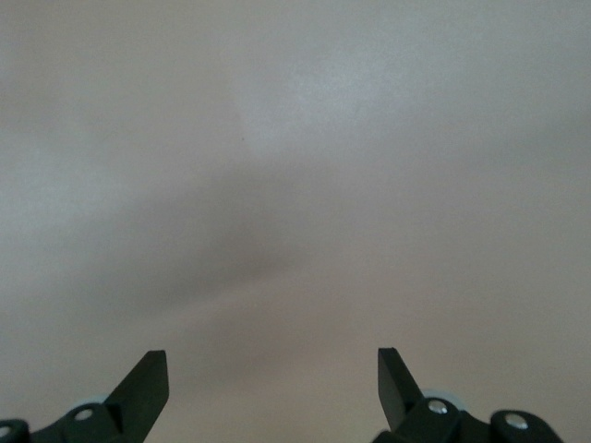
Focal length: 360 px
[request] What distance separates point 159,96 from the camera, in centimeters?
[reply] 46.8 cm
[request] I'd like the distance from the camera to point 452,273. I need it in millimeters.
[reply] 536 mm
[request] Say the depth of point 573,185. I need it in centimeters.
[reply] 50.7 cm
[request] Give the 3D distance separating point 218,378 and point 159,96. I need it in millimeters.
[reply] 432 mm
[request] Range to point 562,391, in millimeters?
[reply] 591 mm
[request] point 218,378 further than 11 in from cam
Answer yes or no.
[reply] Yes
